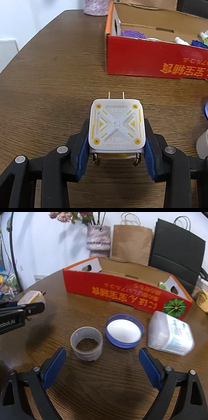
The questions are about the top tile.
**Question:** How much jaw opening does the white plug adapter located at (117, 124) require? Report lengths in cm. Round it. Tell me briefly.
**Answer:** About 4 centimeters, judging by the image.

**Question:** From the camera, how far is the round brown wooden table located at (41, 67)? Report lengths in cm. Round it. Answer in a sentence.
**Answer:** I'd estimate 24 centimeters.

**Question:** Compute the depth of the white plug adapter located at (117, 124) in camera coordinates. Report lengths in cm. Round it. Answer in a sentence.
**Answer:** The camera is 10 centimeters from the white plug adapter located at (117, 124).

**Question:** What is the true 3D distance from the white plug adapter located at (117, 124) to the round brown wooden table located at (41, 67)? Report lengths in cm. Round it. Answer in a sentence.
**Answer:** I get 20 centimeters.

